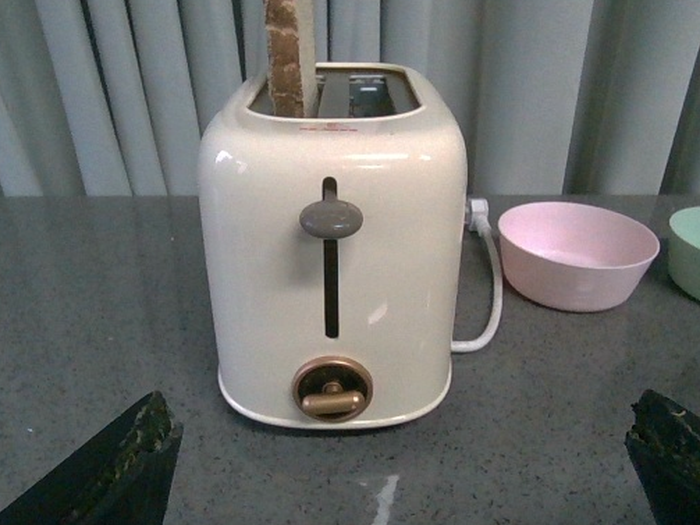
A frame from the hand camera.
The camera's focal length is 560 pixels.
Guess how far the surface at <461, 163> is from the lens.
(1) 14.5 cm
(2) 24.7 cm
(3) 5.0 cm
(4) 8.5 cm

(2) 24.7 cm

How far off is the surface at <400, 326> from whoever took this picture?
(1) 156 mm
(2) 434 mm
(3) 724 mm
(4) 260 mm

(4) 260 mm

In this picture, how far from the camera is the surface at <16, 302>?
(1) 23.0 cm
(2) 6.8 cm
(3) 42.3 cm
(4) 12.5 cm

(3) 42.3 cm

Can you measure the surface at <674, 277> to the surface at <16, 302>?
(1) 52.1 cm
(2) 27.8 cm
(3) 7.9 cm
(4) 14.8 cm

(1) 52.1 cm

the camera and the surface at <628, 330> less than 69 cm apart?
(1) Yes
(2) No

(1) Yes

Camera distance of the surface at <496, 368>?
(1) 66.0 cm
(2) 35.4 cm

(2) 35.4 cm

